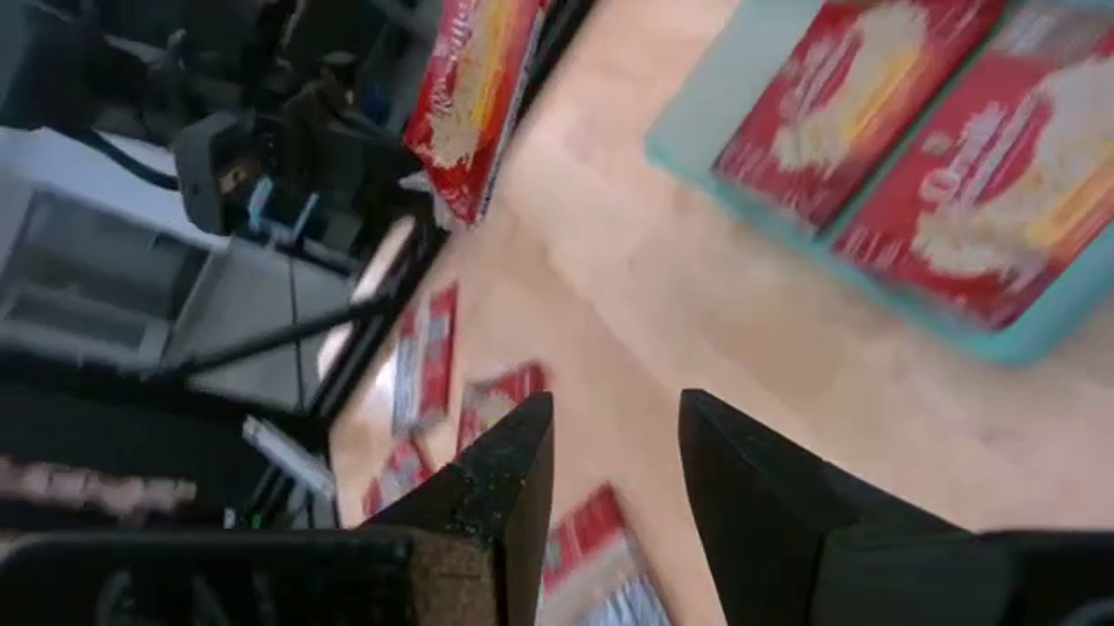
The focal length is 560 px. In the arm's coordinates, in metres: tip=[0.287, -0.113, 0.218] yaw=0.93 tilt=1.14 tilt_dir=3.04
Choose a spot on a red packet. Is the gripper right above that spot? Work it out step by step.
Red packet: pixel (493, 397)
Spot straight below the gripper: (968, 541)
Error right in the picture ≈ -0.319 m
Error up in the picture ≈ 0.155 m
Picture right, in the arm's axes = (cos(yaw), sin(yaw)) = (cos(0.93), sin(0.93)) = (0.598, 0.802)
Picture up, in the arm's axes = (-sin(yaw), cos(yaw)) = (-0.802, 0.598)
Move = error right · picture right + error up · picture up = -0.319 · (0.598, 0.802) + 0.155 · (-0.802, 0.598) = (-0.315, -0.163) m
Target = tip + move = (0.287, -0.113) + (-0.315, -0.163) = (-0.028, -0.276) m
Distance to move = √((-0.315)² + (-0.163)²) = 0.355 m
Lined up (within 0.02 m)? 0.355 ≥ 0.02, so no
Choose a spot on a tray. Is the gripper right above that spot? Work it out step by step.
Tray: pixel (763, 32)
Spot straight below the gripper: (968, 541)
Error right in the picture ≈ -0.004 m
Error up in the picture ≈ 0.310 m
Picture right, in the arm's axes = (cos(yaw), sin(yaw)) = (cos(0.93), sin(0.93)) = (0.598, 0.802)
Picture up, in the arm's axes = (-sin(yaw), cos(yaw)) = (-0.802, 0.598)
Move = error right · picture right + error up · picture up = -0.004 · (0.598, 0.802) + 0.310 · (-0.802, 0.598) = (-0.251, 0.182) m
Target = tip + move = (0.287, -0.113) + (-0.251, 0.182) = (0.036, 0.069) m
Distance to move = √((-0.251)² + 0.182²) = 0.310 m
Lined up (within 0.02 m)? 0.310 ≥ 0.02, so no
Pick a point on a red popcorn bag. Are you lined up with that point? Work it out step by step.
Red popcorn bag: pixel (876, 58)
Spot straight below the gripper: (968, 541)
Error right in the picture ≈ 0.044 m (measured in the arm's xy plane; from this camera angle, the point appears left of the landing spot)
Error up in the picture ≈ 0.262 m
Picture right, in the arm's axes = (cos(yaw), sin(yaw)) = (cos(0.93), sin(0.93)) = (0.598, 0.802)
Picture up, in the arm's axes = (-sin(yaw), cos(yaw)) = (-0.802, 0.598)
Move = error right · picture right + error up · picture up = 0.044 · (0.598, 0.802) + 0.262 · (-0.802, 0.598) = (-0.184, 0.192) m
Target = tip + move = (0.287, -0.113) + (-0.184, 0.192) = (0.103, 0.079) m
Distance to move = √((-0.184)² + 0.192²) = 0.266 m
Lined up (within 0.02 m)? 0.266 ≥ 0.02, so no
